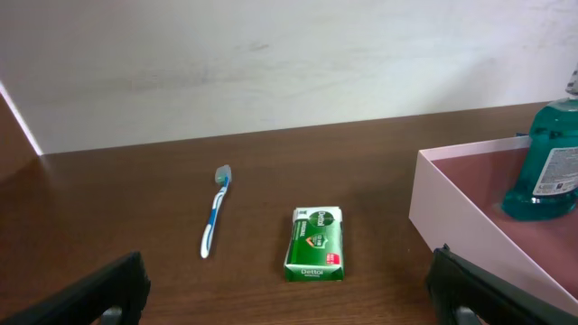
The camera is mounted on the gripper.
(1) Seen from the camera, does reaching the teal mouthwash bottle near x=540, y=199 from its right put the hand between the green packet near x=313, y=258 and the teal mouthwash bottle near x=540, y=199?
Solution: no
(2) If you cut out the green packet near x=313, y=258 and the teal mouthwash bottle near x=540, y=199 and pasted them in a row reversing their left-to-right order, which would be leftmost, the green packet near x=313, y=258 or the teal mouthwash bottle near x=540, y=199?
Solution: the teal mouthwash bottle
